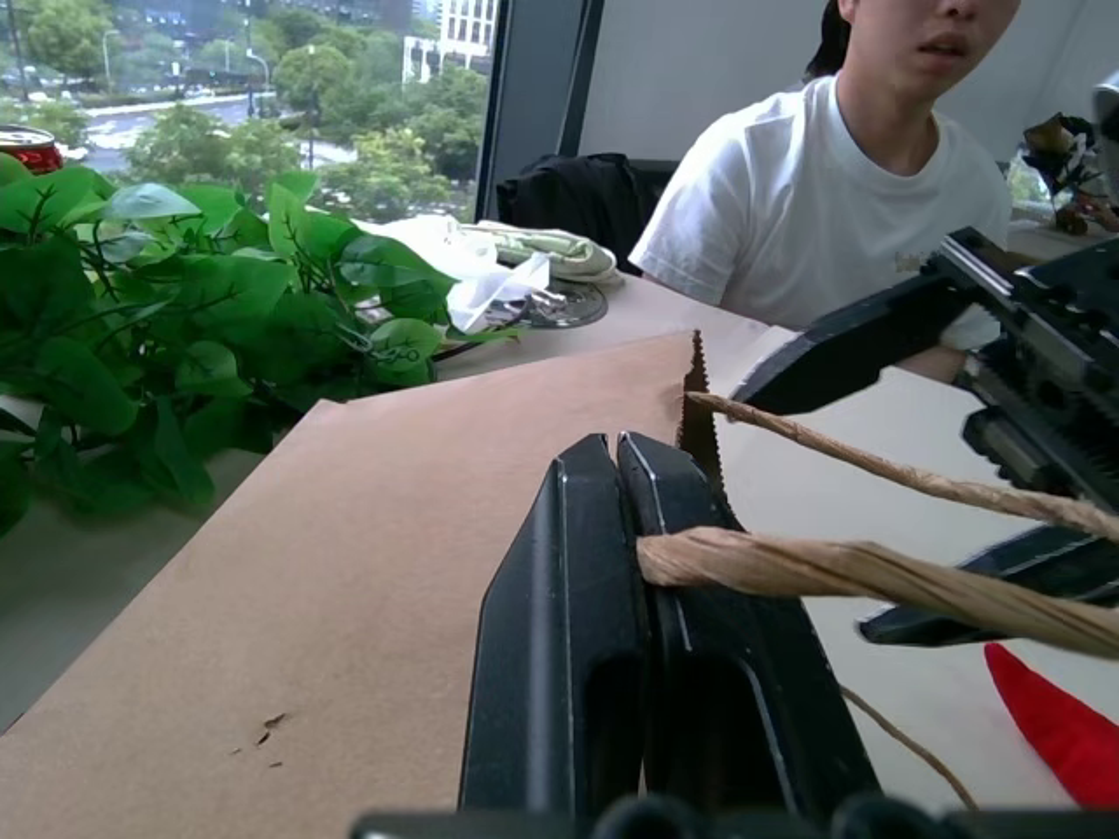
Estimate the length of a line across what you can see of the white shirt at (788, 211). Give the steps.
Real span ≈ 42.9 cm
Edges: (644, 269), (972, 138)
Span in pixels = √((972 − 644)² + (269 − 138)²) = 353 px
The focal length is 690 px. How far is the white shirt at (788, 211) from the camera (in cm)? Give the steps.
Distance from the camera = focal length × real span ÷ span in pixels = 690 × 42.9 ÷ 353 = 83.9 cm
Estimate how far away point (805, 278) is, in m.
0.85
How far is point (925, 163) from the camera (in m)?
0.82
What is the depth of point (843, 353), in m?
0.18
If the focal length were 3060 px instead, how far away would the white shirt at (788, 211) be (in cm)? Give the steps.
Distance from the camera = focal length × real span ÷ span in pixels = 3060 × 42.9 ÷ 353 = 371.9 cm
